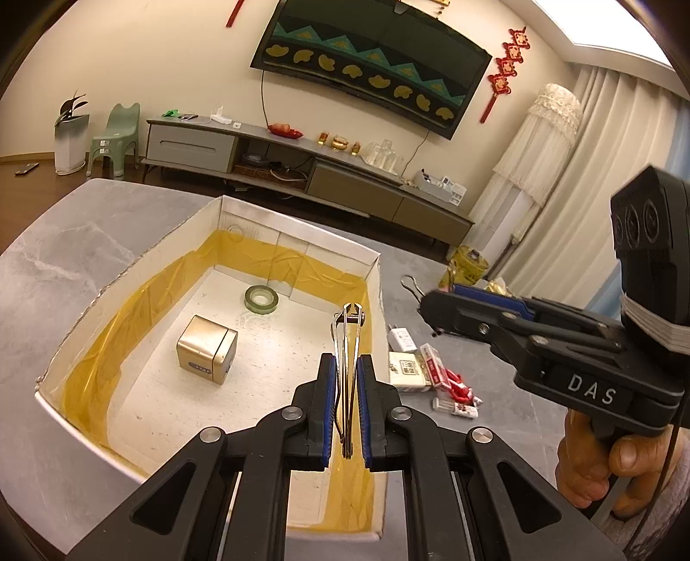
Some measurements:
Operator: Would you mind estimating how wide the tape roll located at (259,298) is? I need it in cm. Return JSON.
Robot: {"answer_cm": 4.8}
